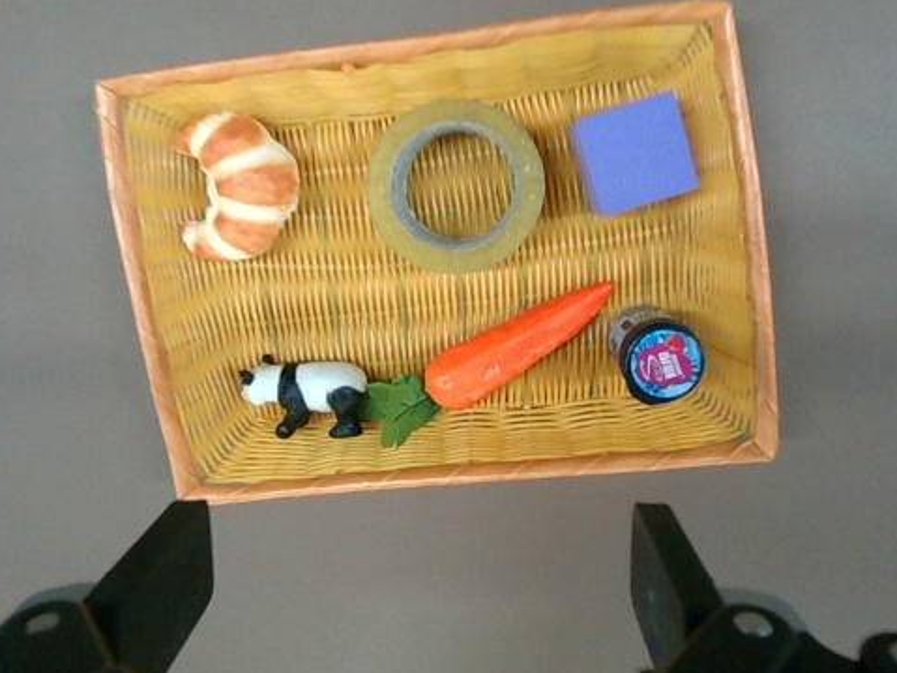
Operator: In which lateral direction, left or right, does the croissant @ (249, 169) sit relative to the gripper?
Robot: left
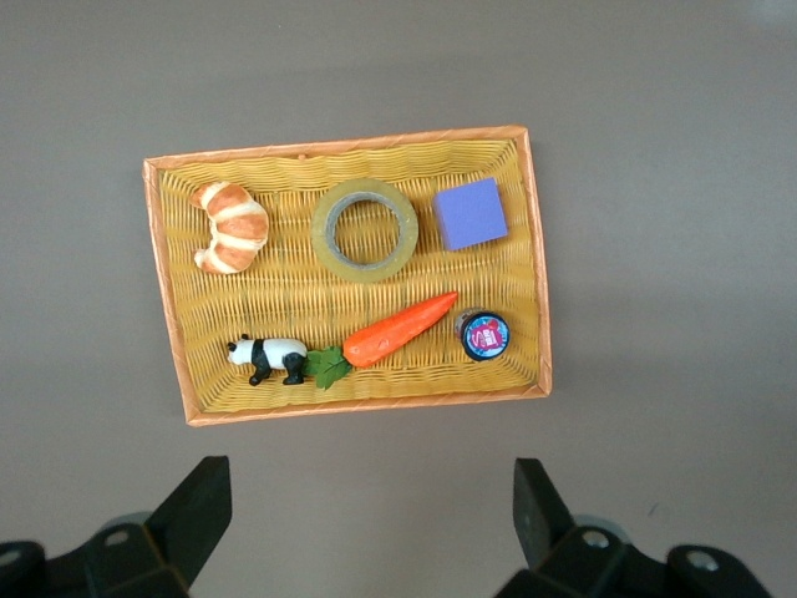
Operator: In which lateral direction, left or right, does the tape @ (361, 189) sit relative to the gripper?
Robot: left
